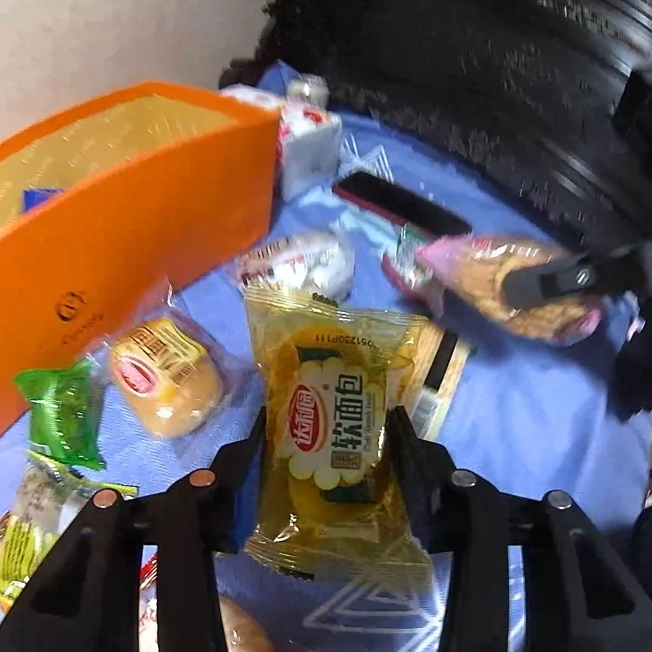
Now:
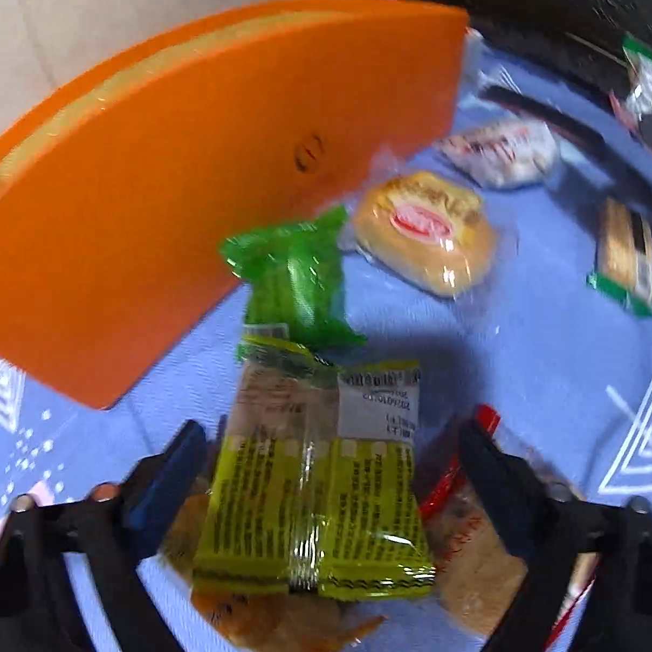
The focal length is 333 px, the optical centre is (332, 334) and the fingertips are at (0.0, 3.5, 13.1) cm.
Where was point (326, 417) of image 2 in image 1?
[54, 518]
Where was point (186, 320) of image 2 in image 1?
[11, 416]
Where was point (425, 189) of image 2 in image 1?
[153, 340]
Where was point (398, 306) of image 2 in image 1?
[132, 438]
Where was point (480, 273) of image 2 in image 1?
[200, 418]
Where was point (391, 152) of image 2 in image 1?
[168, 283]
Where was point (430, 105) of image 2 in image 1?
[225, 225]
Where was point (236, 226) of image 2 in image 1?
[22, 363]
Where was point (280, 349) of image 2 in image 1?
[43, 462]
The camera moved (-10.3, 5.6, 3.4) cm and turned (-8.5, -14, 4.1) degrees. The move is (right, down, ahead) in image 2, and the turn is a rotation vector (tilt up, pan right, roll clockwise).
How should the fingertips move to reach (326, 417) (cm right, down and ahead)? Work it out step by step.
Same point in image 1: (54, 518)
Lens distortion: too large to triangulate
Estimated depth ≈ 11.4 cm
Right of the camera = (x - centre x) × depth / focal length = (326 - 332) × 11.4 / 333 = -0.2 cm
Down from the camera = (y - centre y) × depth / focal length = (417 - 334) × 11.4 / 333 = 2.8 cm
From the fingertips = (right, down, depth) - fingertips = (-0.2, 2.8, 11.4) - (0.0, 3.5, 13.1) = (-0.2, -0.7, -1.7) cm
Would the fingertips close on that exact spot? yes
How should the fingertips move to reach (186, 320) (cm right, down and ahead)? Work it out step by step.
Same point in image 1: (11, 416)
Lens distortion: too large to triangulate
Estimated depth ≈ 15.4 cm
Right of the camera ≈ -7.2 cm
Down from the camera ≈ -0.7 cm
From the fingertips = (right, down, depth) - fingertips = (-7.2, -0.7, 15.4) - (0.0, 3.5, 13.1) = (-7.2, -4.2, 2.3) cm
Would the fingertips close on that exact spot? no
